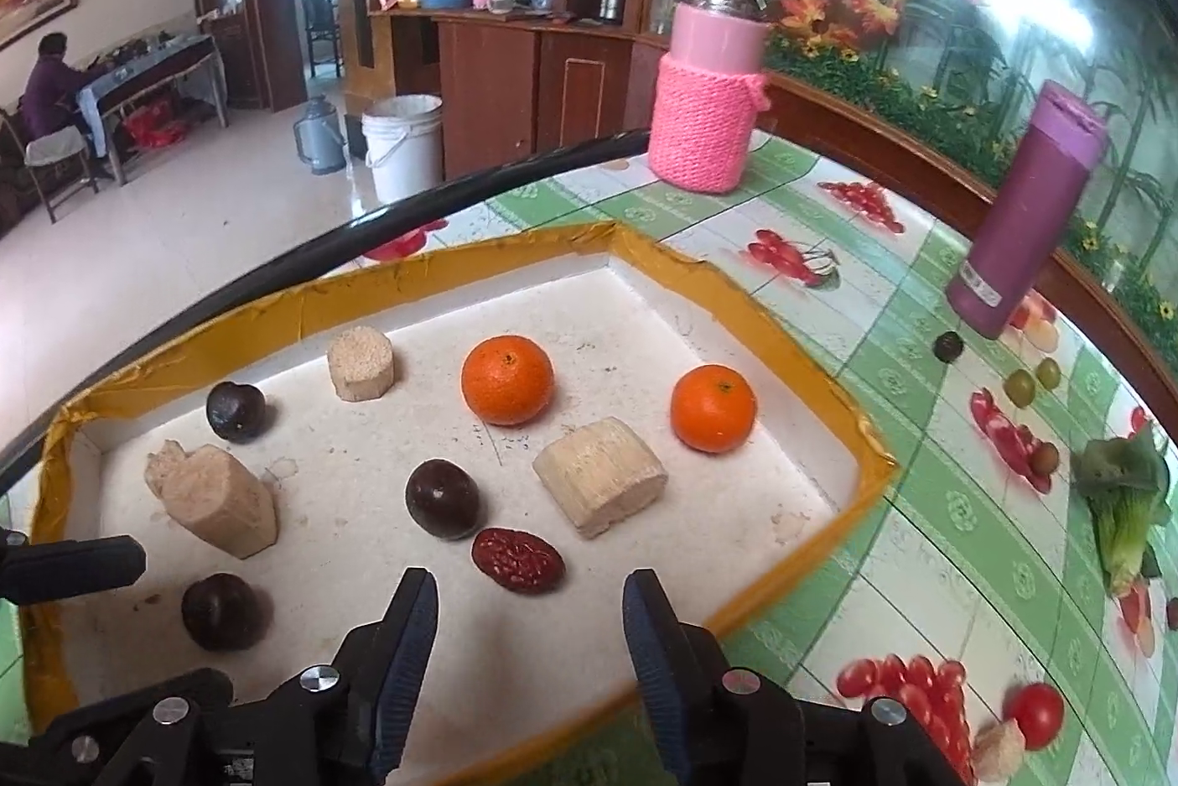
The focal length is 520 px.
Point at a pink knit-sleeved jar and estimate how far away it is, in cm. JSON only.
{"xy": [709, 91], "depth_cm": 27.3}
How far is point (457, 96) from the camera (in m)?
1.330
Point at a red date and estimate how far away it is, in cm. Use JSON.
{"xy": [518, 560], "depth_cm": 16.0}
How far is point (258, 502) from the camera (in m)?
0.164
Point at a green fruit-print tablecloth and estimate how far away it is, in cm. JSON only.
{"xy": [906, 560], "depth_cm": 17.3}
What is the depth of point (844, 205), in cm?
37.1
